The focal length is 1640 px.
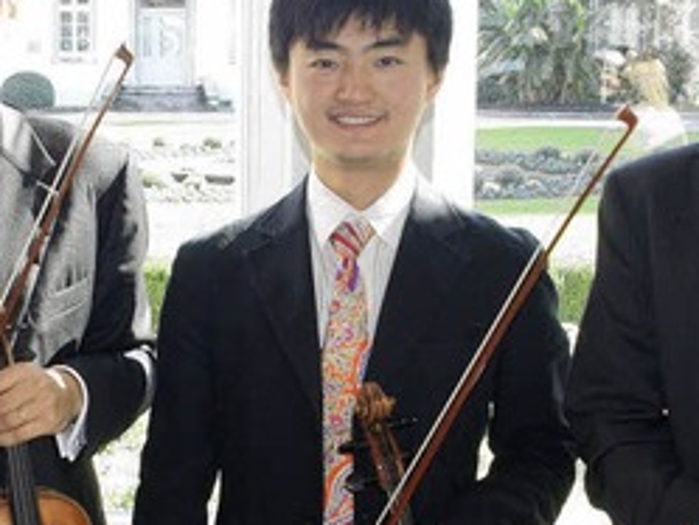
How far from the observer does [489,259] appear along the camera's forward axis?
2.05 metres

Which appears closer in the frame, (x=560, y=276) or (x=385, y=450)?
(x=385, y=450)

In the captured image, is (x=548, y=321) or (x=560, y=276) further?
(x=560, y=276)

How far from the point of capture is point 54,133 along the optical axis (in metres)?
2.18

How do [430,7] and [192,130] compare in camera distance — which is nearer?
[430,7]

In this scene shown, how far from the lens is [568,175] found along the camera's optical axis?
3061 mm

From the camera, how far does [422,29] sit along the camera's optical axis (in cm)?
206

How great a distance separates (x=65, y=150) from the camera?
216 cm

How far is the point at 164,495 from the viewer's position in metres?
2.02

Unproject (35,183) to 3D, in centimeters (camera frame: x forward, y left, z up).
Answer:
(210, 40, 10)

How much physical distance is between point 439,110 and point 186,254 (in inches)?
41.2

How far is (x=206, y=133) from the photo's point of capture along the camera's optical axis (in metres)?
3.04

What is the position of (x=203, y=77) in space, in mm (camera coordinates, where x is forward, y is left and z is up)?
(3029, 268, 339)

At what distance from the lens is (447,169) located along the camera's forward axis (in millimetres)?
3049

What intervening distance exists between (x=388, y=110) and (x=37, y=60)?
1.16 m

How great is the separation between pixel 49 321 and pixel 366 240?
412 mm

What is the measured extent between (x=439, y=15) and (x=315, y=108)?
194 mm

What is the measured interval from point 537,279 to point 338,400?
0.28 meters

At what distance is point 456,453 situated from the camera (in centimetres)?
202

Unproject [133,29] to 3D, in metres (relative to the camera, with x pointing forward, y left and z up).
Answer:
(3.01, 0.39, 0.42)

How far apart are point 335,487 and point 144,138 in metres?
1.21
